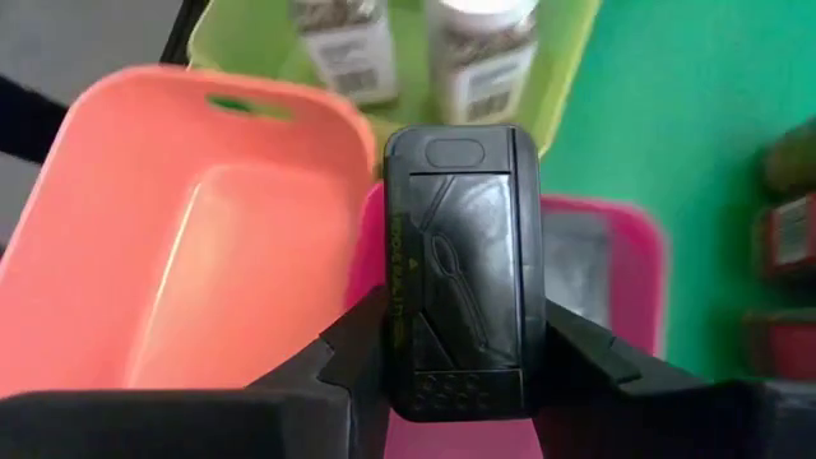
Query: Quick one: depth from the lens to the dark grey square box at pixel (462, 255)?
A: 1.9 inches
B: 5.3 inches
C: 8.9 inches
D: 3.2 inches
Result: D
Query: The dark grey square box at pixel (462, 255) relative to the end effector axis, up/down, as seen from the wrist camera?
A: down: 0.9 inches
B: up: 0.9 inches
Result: B
